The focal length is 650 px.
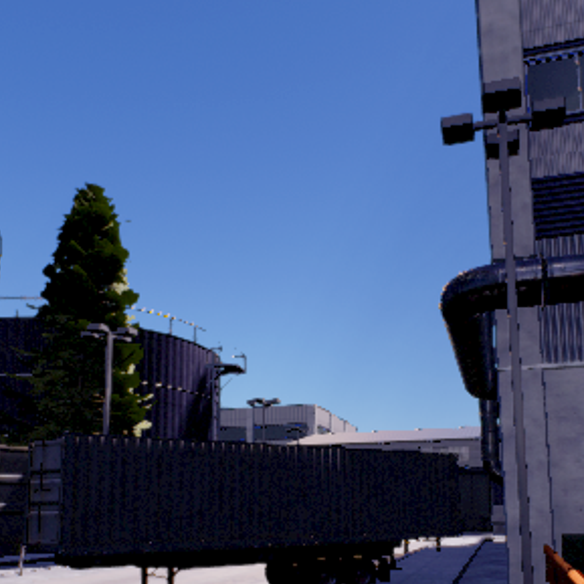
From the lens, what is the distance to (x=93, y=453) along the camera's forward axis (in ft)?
43.0

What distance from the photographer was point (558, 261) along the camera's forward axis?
13.3m

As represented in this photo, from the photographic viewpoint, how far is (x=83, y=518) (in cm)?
1254

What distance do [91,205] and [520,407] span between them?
87.0 feet

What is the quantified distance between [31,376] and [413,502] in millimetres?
22647

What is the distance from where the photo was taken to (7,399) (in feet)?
109

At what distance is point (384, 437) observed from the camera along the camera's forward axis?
64687 mm

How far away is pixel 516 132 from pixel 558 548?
29.3 feet

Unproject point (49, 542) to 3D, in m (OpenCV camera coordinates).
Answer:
(-4.81, 5.02, 12.33)

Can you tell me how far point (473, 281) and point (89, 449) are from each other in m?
8.72

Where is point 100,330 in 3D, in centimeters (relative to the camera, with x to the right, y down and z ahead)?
(-817, 190, 2832)

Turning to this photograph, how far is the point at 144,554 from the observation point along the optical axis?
1326 cm

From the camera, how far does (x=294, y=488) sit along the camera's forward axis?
15165 mm

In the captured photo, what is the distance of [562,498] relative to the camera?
12996mm

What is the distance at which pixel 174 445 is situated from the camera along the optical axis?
14.0 metres

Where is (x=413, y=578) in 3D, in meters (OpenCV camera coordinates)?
(3.34, 7.89, 16.44)
